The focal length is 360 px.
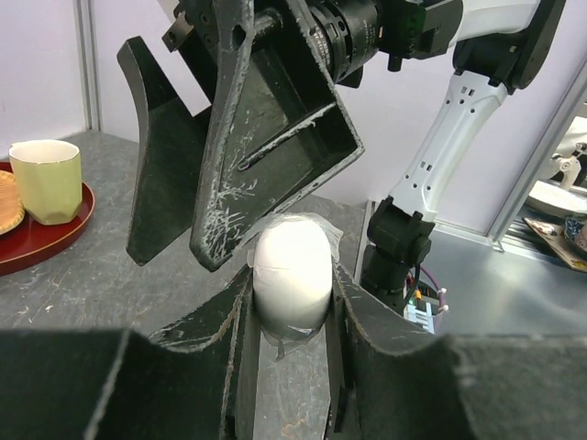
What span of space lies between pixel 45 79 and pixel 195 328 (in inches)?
36.44

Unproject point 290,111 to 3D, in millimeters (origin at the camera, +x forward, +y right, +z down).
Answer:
(149, -4, -46)

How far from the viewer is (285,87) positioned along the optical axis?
5.81 inches

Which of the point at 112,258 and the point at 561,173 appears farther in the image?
the point at 561,173

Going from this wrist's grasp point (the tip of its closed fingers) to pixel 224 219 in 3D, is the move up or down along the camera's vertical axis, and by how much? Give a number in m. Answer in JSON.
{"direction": "up", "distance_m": 0.019}

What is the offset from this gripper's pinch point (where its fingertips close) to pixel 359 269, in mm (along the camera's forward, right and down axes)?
(470, 105, 64)

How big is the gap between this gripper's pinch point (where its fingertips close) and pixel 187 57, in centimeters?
13.7

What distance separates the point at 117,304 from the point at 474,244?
697mm

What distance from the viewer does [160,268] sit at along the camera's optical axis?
20.58 inches

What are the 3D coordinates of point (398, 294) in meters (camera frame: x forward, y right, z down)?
(0.562, 0.156, 0.114)

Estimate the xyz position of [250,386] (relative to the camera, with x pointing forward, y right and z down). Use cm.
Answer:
(9.8, -1.3, 4.5)

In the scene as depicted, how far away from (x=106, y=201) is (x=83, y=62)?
16.80 inches

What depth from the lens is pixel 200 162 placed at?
8.16 inches

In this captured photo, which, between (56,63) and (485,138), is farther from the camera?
(56,63)

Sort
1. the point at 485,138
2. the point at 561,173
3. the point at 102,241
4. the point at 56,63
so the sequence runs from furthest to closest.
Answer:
the point at 561,173 → the point at 56,63 → the point at 485,138 → the point at 102,241

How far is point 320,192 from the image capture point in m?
0.871

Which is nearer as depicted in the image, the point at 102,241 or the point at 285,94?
the point at 285,94

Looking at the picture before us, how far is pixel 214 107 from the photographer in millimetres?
132

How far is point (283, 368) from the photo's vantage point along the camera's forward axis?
0.423 m

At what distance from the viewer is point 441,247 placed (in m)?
0.736

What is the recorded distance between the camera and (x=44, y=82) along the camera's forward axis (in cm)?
76.7

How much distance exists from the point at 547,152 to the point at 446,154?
0.394m

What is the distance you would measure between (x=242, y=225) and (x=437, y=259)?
63.8cm

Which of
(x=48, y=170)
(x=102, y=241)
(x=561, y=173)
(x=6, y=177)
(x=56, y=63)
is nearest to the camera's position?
(x=48, y=170)

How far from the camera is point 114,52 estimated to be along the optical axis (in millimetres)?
831

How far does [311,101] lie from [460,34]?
0.238 m

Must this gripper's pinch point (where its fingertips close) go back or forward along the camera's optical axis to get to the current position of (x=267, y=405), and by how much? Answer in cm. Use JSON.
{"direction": "forward", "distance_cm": 23.2}
